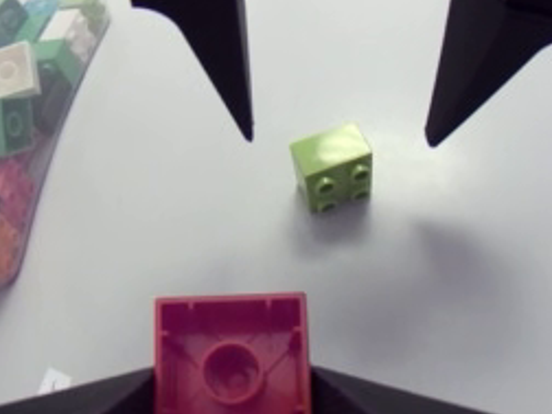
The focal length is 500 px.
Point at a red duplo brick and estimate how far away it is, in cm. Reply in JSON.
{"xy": [235, 369], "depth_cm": 10.3}
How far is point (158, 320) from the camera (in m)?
0.104
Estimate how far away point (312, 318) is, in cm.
20.8
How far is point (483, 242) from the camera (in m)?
0.205
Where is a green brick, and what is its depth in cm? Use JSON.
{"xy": [336, 169], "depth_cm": 20.4}
